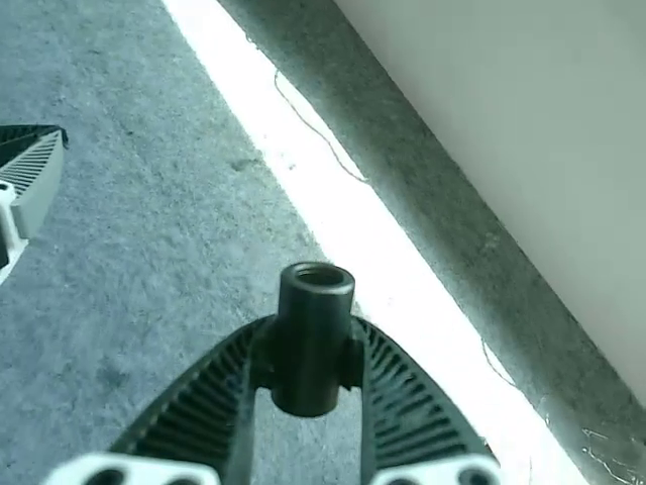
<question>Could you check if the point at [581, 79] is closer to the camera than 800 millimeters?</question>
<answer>Yes</answer>
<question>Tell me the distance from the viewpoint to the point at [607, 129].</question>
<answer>About 386 millimeters</answer>
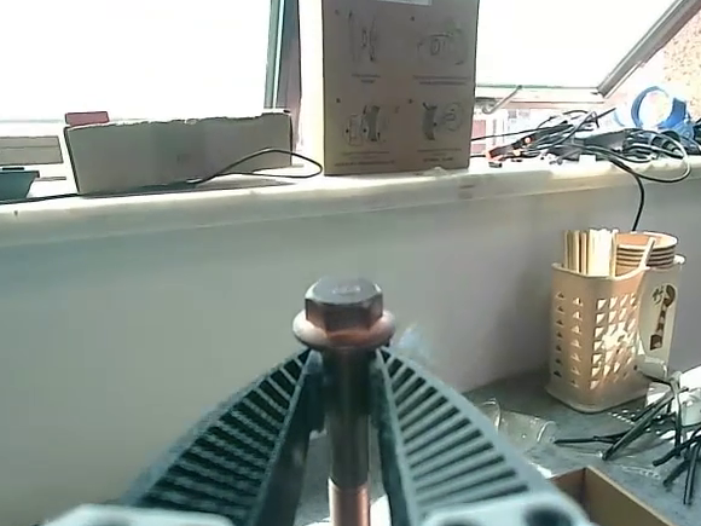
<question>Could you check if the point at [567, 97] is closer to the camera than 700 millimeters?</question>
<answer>No</answer>
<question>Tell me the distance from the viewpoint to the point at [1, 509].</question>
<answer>About 452 millimeters</answer>
